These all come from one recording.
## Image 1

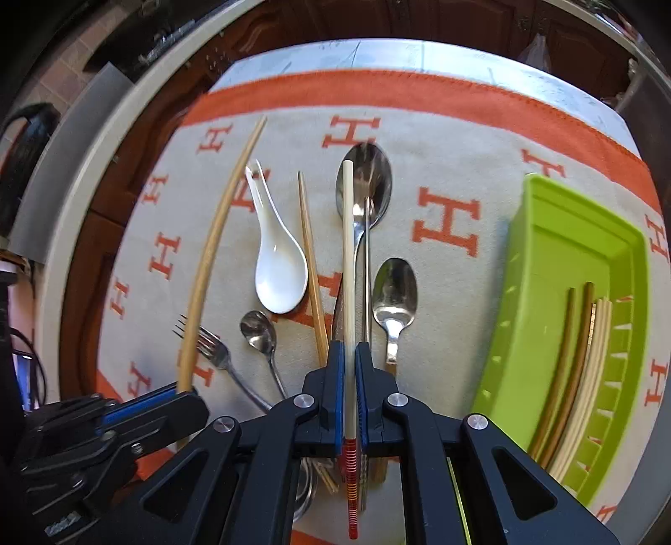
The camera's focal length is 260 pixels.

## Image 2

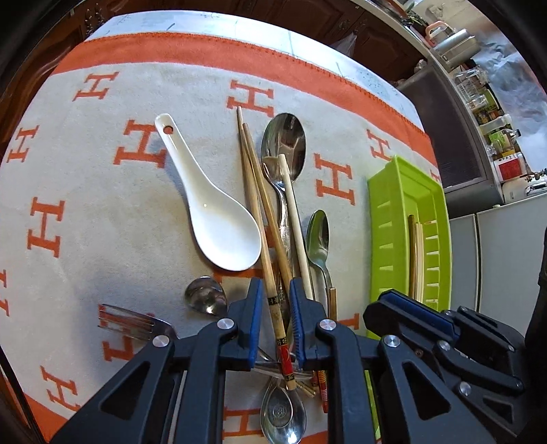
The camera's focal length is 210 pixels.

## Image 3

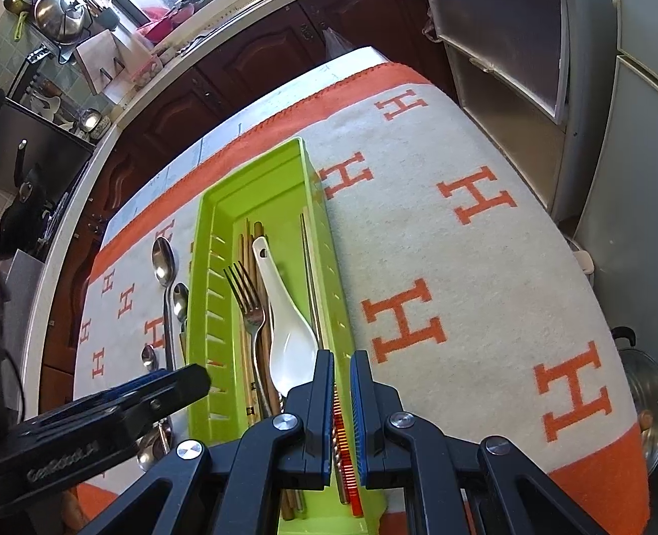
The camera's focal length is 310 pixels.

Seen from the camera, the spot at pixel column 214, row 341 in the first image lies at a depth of 18 cm.
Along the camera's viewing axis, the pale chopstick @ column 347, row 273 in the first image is 14 cm out.
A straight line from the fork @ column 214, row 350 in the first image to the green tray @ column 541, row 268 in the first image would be 25 cm long.
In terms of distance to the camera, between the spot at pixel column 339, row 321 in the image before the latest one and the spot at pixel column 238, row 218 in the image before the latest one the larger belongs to the spot at pixel column 339, row 321 in the image before the latest one.
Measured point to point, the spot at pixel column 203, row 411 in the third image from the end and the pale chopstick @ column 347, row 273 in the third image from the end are 10 cm apart.
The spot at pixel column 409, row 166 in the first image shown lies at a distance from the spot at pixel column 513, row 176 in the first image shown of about 8 cm.
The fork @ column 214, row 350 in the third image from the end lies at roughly 18 cm from the camera.
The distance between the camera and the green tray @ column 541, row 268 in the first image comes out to 14 cm.
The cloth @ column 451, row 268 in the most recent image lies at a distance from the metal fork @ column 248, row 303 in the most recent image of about 16 cm.
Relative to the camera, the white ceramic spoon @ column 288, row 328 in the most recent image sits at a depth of 21 cm.
